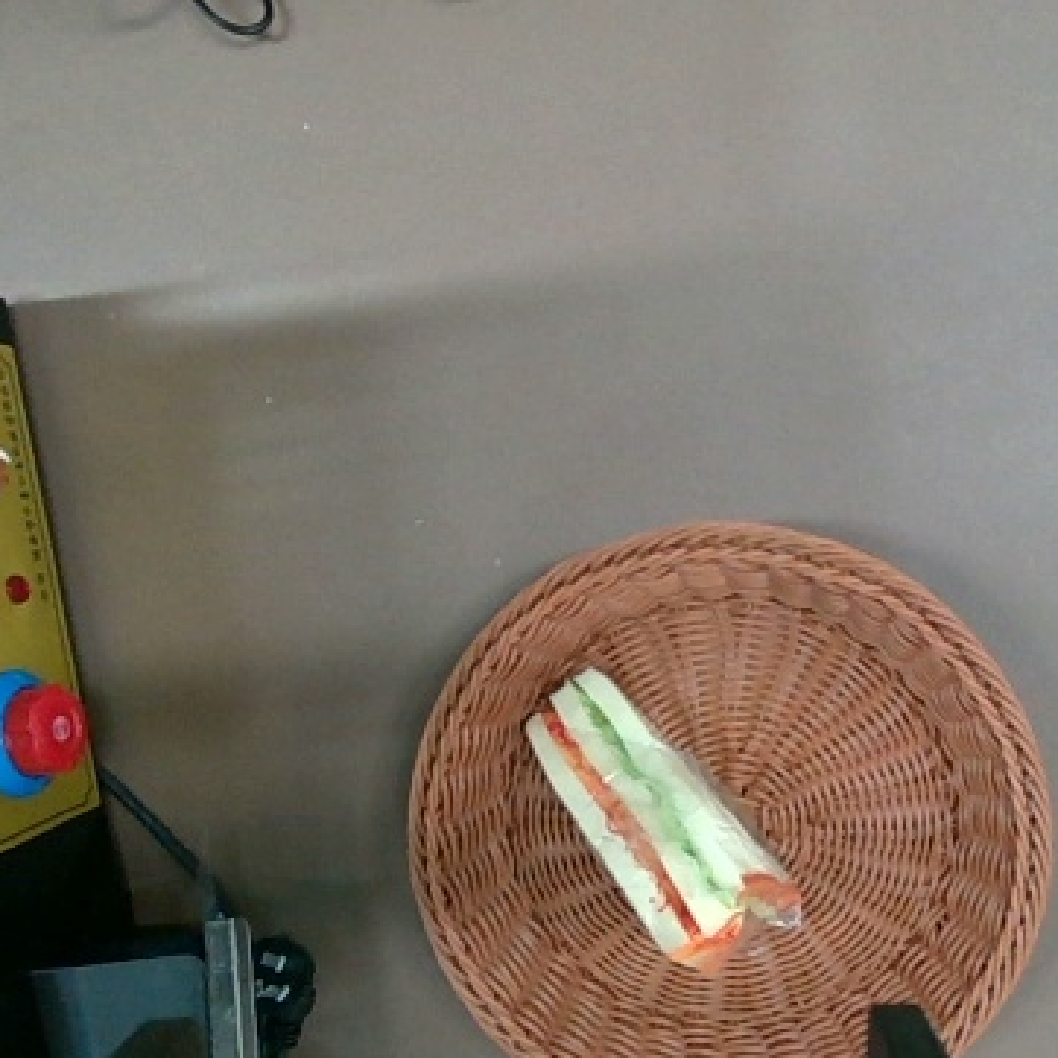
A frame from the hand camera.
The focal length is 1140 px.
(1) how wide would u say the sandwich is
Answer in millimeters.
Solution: Looks like 57 millimetres.
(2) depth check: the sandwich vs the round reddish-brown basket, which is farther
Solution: The round reddish-brown basket is farther.
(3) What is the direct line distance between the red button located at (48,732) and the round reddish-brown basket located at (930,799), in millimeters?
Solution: approx 419 millimetres
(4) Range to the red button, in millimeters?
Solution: 529 millimetres.
